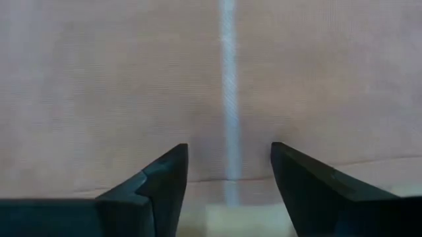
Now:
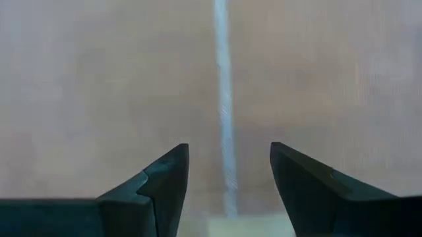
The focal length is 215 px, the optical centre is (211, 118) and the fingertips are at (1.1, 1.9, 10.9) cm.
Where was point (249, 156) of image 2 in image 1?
[254, 145]
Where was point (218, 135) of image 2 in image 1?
[221, 124]
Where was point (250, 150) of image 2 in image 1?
[255, 139]
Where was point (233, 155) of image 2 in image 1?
[237, 145]
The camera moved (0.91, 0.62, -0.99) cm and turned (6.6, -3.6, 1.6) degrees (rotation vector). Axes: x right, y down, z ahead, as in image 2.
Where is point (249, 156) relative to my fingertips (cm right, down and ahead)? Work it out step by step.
Same point in image 1: (254, 145)
Lens distortion: small
Without the rotation = (254, 145) rotated by (-6.6, 3.6, -1.6) degrees = (270, 170)
Disparity in x = 270 - 249 = 21 px
Pixels from centre = 270 - 211 = 59 px
Depth = (focal length * move right - pixels from centre * move ahead) / disparity = (215 * 0.91 - 59 * (-0.99)) / 21 = (195.65 - (-58.41)) / 21 = 254.06 / 21 = 12.1 cm
Right of the camera = (x - centre x) * depth / focal length = (249 - 211) * 12.1 / 215 = 2.1 cm
Down from the camera = (y - centre y) * depth / focal length = (156 - 118) * 12.1 / 215 = 2.1 cm
From the fingertips = (right, down, depth) - fingertips = (2.1, 2.1, 12.1) - (1.1, 1.9, 10.9) = (1.0, 0.2, 1.2) cm
If I closed now, would that point be between the fingertips? maybe
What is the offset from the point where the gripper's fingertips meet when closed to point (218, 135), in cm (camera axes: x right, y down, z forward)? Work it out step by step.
Same point in image 1: (221, 124)
Lens distortion: small
Without the rotation = (221, 124) rotated by (-6.6, 3.6, -1.6) degrees = (235, 149)
Disparity in x = 235 - 218 = 17 px
Pixels from centre = 235 - 211 = 24 px
Depth = (focal length * move right - pixels from centre * move ahead) / disparity = (215 * 0.91 - 24 * (-0.99)) / 17 = (195.65 - (-23.76)) / 17 = 219.41 / 17 = 12.9 cm
Right of the camera = (x - centre x) * depth / focal length = (218 - 211) * 12.9 / 215 = 0.4 cm
Down from the camera = (y - centre y) * depth / focal length = (135 - 118) * 12.9 / 215 = 1.0 cm
From the fingertips = (right, down, depth) - fingertips = (0.4, 1.0, 12.9) - (1.1, 1.9, 10.9) = (-0.7, -0.9, 2.0) cm
If I closed now, would that point be between the fingertips? no
